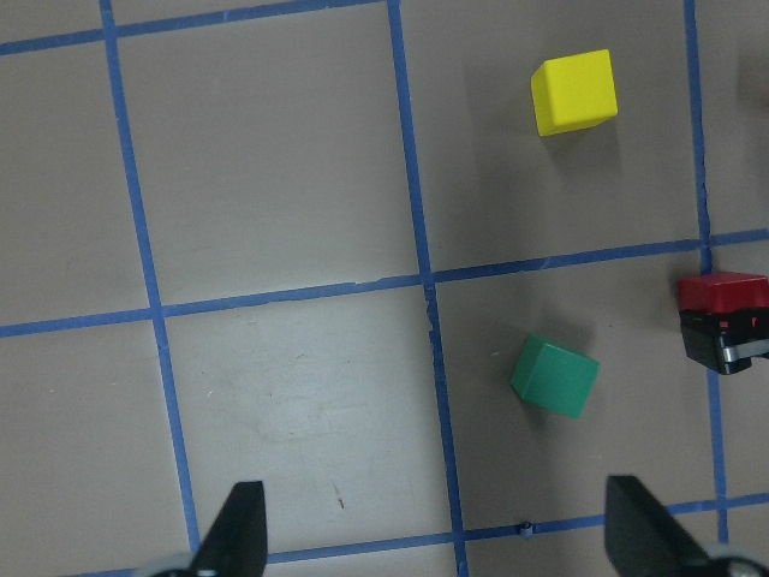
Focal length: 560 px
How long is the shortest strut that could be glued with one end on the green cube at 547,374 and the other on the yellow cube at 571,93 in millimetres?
164 mm.
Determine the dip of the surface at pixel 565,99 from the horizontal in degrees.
5 degrees.
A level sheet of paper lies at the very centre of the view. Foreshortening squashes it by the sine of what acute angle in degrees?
84 degrees.
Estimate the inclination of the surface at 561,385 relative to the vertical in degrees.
89 degrees.
